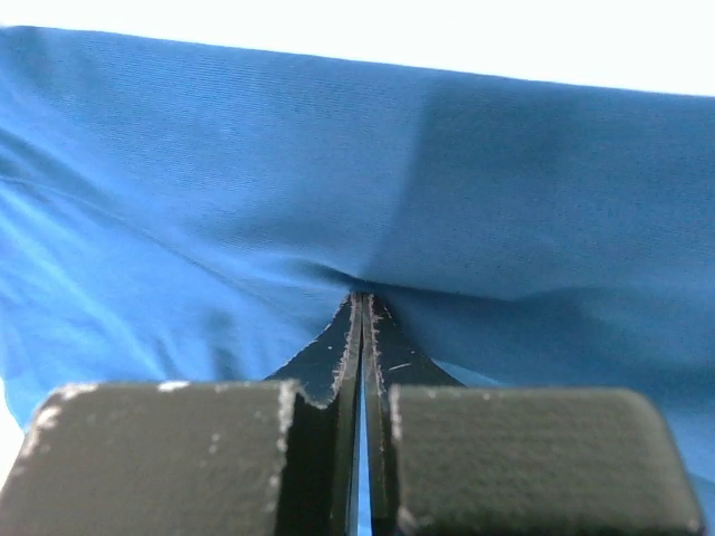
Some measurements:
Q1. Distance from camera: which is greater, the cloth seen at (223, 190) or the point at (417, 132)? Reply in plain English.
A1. Depth comparison of the cloth seen at (223, 190) and the point at (417, 132): the farther is the cloth seen at (223, 190).

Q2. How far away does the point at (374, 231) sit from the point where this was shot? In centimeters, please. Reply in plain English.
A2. The estimated depth of the point at (374, 231) from the camera is 18.7 cm.

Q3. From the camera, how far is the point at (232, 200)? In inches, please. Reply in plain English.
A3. From the lens, the point at (232, 200) is about 7.9 in away.

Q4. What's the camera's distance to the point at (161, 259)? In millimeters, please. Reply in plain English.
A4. The range from the camera to the point at (161, 259) is 246 mm.

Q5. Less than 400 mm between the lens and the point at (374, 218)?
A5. yes

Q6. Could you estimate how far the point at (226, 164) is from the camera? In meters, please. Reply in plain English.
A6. The point at (226, 164) appears at a camera distance of 0.195 m.

